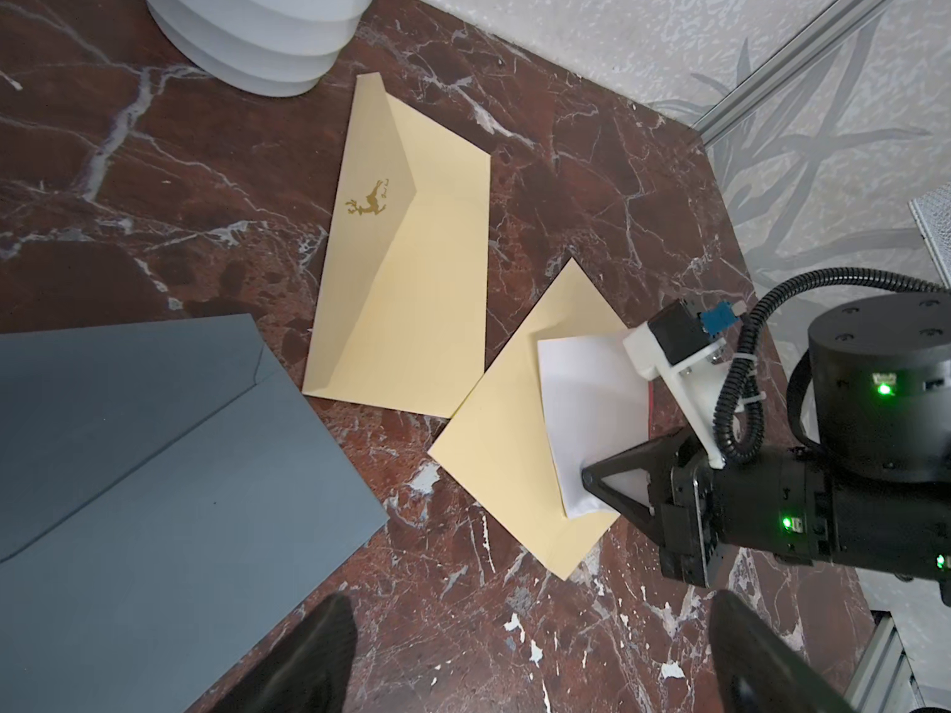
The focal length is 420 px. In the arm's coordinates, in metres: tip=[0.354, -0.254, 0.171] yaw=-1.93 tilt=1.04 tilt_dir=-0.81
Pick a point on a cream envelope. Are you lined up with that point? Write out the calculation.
Cream envelope: pixel (399, 323)
Spot straight below the gripper: (344, 594)
Offset right in the image ≈ 0.007 m
Offset up in the image ≈ 0.145 m
Image right, in the arm's axes = (cos(yaw), sin(yaw)) = (cos(-1.93), sin(-1.93)) = (-0.352, -0.936)
Image up, in the arm's axes = (-sin(yaw), cos(yaw)) = (0.936, -0.352)
Move = offset right × image right + offset up × image up = 0.007 × (-0.352, -0.936) + 0.145 × (0.936, -0.352) = (0.133, -0.058) m
Goal = tip + move = (0.354, -0.254) + (0.133, -0.058) = (0.487, -0.312) m
Distance to move = √(0.133² + (-0.058)²) = 0.145 m
Lined up (within 0.02 m)? 0.145 ≥ 0.02, so no
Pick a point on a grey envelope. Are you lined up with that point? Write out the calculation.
Grey envelope: pixel (152, 498)
Spot straight below the gripper: (344, 594)
Offset right in the image ≈ -0.085 m
Offset up in the image ≈ 0.035 m
Image right, in the arm's axes = (cos(yaw), sin(yaw)) = (cos(-1.93), sin(-1.93)) = (-0.352, -0.936)
Image up, in the arm's axes = (-sin(yaw), cos(yaw)) = (0.936, -0.352)
Move = offset right × image right + offset up × image up = -0.085 × (-0.352, -0.936) + 0.035 × (0.936, -0.352) = (0.063, 0.067) m
Goal = tip + move = (0.354, -0.254) + (0.063, 0.067) = (0.417, -0.187) m
Distance to move = √(0.063² + 0.067²) = 0.092 m
Lined up (within 0.02 m)? 0.092 ≥ 0.02, so no
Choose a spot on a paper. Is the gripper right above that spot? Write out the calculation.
Paper: pixel (491, 449)
Spot straight below the gripper: (344, 594)
Offset right in the image ≈ 0.080 m
Offset up in the image ≈ 0.081 m
Image right, in the arm's axes = (cos(yaw), sin(yaw)) = (cos(-1.93), sin(-1.93)) = (-0.352, -0.936)
Image up, in the arm's axes = (-sin(yaw), cos(yaw)) = (0.936, -0.352)
Move = offset right × image right + offset up × image up = 0.080 × (-0.352, -0.936) + 0.081 × (0.936, -0.352) = (0.048, -0.103) m
Goal = tip + move = (0.354, -0.254) + (0.048, -0.103) = (0.402, -0.357) m
Distance to move = √(0.048² + (-0.103)²) = 0.114 m
Lined up (within 0.02 m)? 0.114 ≥ 0.02, so no
